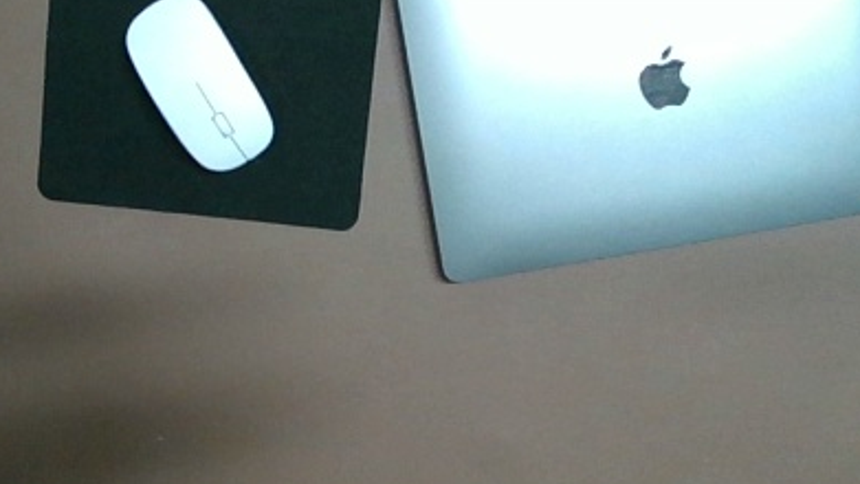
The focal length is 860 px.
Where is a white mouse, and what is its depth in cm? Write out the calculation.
Location: (203, 91)
Endpoints: (152, 6), (246, 162)
Apparent span = √((246 − 152)² + (162 − 6)²) = 182 px
Physical span ≈ 11.0 cm
Depth = focal length × physical span / apparent span = 860 × 11.0 / 182 = 52.0 cm
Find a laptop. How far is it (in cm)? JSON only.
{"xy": [667, 73], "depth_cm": 52.0}
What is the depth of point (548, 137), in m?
0.53
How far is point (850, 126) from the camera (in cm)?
52.2
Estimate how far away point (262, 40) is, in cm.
53.0
